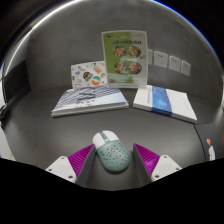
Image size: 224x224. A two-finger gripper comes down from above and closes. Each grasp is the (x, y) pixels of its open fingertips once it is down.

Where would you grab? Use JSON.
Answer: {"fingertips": [[94, 159], [125, 145]]}

